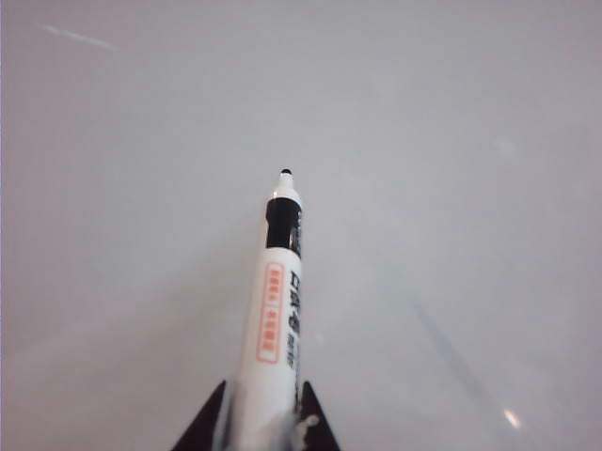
How far away does the spot at 20,130 sit from the point where this was shot? I need it in cm. A rough figure will do. Answer: 26 cm.
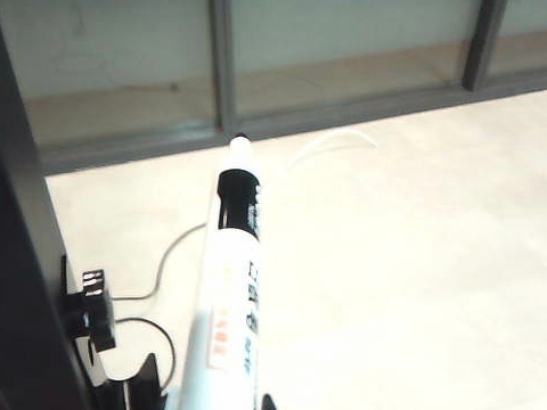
How far away does the spot at 340,248 sit from the point where this was shot? I need it in cm. A rough figure will do. Answer: 154 cm.
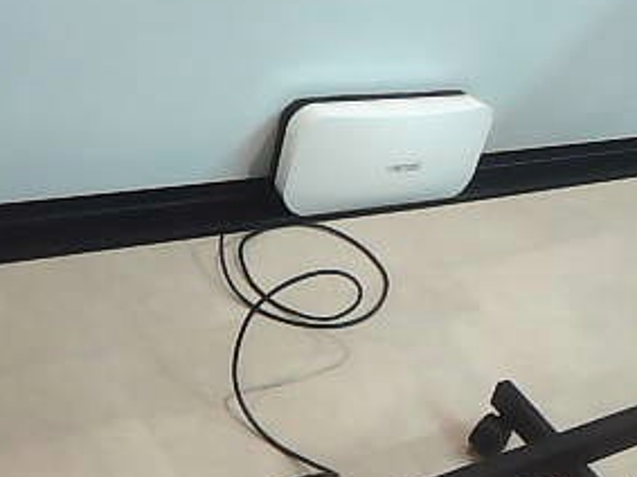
How far away does the white rounded block seen at 383,151 sit from the point where this was shot? I need it in cm. A rough figure will do. Answer: 55 cm.
